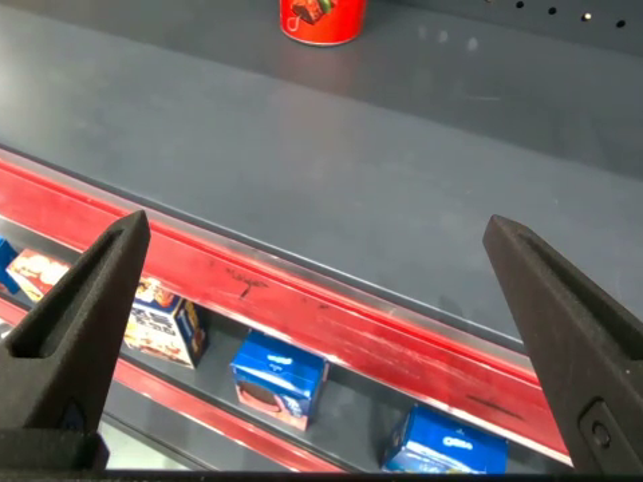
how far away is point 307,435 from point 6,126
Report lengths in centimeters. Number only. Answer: 46.4
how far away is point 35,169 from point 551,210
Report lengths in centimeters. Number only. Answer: 33.9
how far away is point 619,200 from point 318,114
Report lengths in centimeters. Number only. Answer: 21.4
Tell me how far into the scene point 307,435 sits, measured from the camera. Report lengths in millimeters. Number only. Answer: 550
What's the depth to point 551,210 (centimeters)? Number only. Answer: 29.7
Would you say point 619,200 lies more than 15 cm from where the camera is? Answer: Yes.
